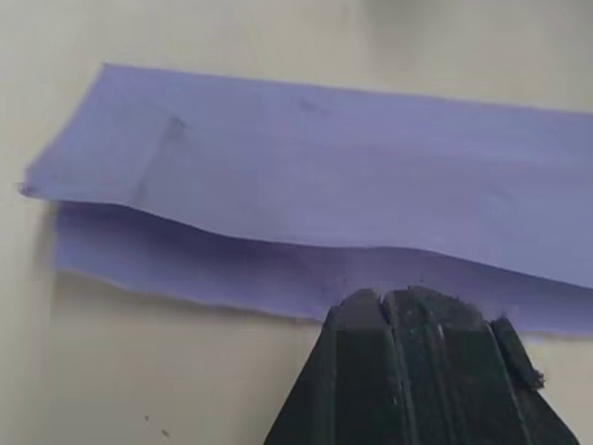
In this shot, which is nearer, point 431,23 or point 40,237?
point 40,237

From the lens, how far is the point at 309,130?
146mm

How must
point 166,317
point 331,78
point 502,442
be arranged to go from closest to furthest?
1. point 502,442
2. point 166,317
3. point 331,78

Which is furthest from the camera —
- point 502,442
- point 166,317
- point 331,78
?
point 331,78

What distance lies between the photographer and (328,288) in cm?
11.3

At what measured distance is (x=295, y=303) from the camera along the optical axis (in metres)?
0.111

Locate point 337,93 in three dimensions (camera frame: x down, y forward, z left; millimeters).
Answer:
(-33, 158, -11)

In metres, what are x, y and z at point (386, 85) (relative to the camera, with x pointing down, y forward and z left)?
(-0.036, 0.164, -0.024)

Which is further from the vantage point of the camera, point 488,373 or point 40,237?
point 40,237

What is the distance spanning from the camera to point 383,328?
2.80 inches

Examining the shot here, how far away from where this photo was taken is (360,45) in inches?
6.88

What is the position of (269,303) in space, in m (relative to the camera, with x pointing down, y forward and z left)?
(0.015, 0.114, 0.005)

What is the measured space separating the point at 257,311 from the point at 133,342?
0.078 feet

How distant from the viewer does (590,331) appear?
0.117m

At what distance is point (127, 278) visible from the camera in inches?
4.72

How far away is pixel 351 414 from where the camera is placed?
6.1cm

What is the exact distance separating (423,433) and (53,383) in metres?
0.080

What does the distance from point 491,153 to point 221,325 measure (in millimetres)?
76

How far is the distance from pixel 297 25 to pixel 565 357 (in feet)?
0.387

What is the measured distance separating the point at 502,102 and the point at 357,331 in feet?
0.366

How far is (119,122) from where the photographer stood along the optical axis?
14.6 centimetres

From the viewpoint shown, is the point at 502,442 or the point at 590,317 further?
the point at 590,317

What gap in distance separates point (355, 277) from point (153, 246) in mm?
40
